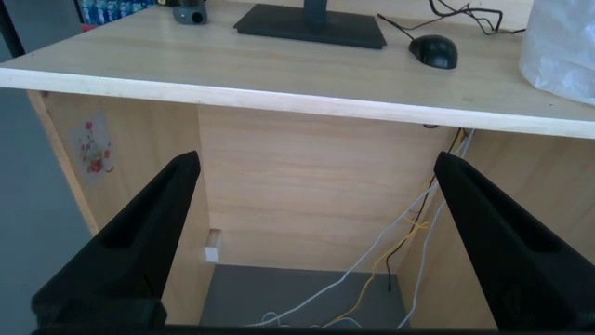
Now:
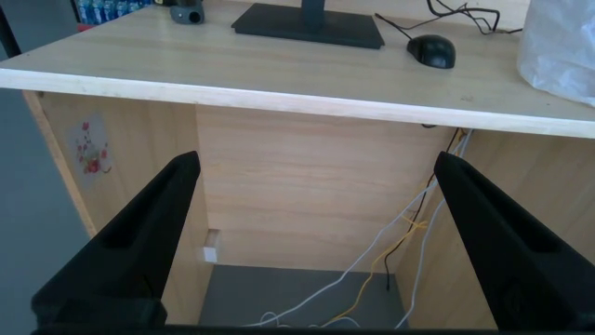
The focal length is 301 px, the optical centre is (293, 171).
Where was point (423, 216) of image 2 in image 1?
[425, 216]
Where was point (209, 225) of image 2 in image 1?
[211, 225]
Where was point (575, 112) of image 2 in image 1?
[577, 112]
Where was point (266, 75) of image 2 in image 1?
[268, 75]
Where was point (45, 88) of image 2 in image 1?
[49, 88]
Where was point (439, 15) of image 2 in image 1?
[441, 15]
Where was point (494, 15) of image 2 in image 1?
[496, 15]
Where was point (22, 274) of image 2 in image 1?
[26, 273]
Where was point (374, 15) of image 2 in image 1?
[376, 15]
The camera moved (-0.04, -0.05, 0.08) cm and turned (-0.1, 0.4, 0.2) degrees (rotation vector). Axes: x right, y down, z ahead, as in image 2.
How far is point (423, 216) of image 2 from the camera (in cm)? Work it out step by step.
Match in image 1: (425, 216)
Lens distortion: small
Without the rotation = (425, 216) rotated by (0.1, -0.4, -0.2) degrees = (423, 215)
Parallax in y = 215 − 216 = -1 px, too small to triangulate
Estimated depth ≈ 94.9 cm
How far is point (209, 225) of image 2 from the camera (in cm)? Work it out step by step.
Match in image 1: (211, 225)
Lens distortion: small
Without the rotation = (211, 225) rotated by (0.1, -0.4, -0.2) degrees = (209, 225)
Parallax in x = 209 − 209 = 0 px, too small to triangulate
Estimated depth ≈ 100.3 cm
